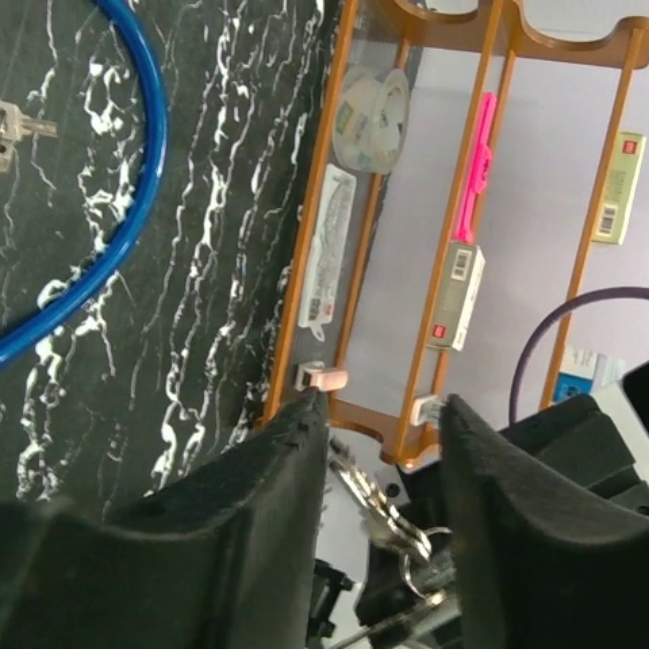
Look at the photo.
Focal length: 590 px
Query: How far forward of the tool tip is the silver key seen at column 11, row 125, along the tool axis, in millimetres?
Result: Estimated 187 millimetres.
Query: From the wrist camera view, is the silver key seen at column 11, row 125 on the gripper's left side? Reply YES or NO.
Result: YES
